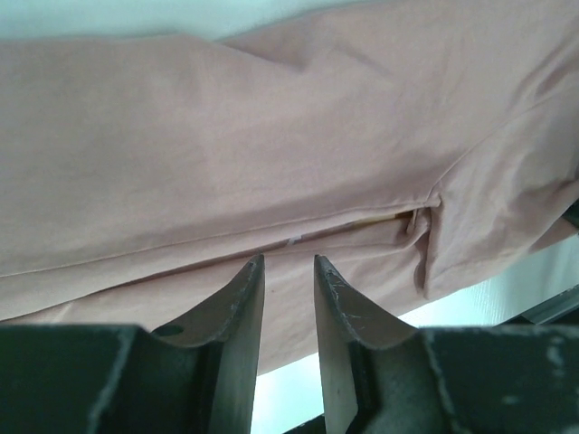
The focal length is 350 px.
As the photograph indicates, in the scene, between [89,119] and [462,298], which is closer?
[89,119]

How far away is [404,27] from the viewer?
0.673 feet

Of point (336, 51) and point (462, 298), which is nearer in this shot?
point (336, 51)

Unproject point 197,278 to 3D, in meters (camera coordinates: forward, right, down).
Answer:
(0.217, -0.058, 0.039)

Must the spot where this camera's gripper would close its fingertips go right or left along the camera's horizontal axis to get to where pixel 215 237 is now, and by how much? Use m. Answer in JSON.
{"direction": "left", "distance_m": 0.044}

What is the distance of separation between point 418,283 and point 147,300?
0.214 metres

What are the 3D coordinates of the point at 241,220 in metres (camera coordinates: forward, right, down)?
(0.215, -0.031, 0.003)

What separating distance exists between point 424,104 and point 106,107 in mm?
190

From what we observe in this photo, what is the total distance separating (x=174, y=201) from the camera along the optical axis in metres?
0.195

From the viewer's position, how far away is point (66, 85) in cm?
15.7

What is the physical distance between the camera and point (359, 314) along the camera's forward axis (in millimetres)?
84

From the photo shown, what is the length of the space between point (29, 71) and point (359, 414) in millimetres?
183

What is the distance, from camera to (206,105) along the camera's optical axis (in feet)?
0.601

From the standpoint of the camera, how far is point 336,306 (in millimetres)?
88

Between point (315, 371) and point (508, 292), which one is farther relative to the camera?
point (508, 292)

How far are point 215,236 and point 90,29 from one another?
0.392 ft

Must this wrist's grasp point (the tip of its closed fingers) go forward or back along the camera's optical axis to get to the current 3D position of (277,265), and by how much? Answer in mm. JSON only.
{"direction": "forward", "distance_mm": 86}

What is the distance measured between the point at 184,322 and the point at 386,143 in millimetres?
191

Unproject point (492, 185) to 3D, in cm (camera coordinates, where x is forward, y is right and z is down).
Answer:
(28.9, 16.7, -2.5)

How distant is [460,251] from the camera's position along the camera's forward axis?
0.305 metres

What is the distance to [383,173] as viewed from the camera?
0.789 ft

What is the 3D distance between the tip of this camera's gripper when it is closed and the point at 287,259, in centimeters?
8.8

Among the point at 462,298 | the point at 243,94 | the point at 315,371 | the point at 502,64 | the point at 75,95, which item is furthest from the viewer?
the point at 462,298

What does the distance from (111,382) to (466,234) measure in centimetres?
31.6

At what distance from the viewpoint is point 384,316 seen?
0.082 m

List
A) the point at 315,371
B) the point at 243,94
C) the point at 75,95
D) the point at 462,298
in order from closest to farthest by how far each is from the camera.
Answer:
the point at 75,95, the point at 243,94, the point at 315,371, the point at 462,298

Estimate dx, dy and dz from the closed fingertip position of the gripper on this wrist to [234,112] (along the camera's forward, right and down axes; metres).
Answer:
(0.041, -0.029, -0.073)
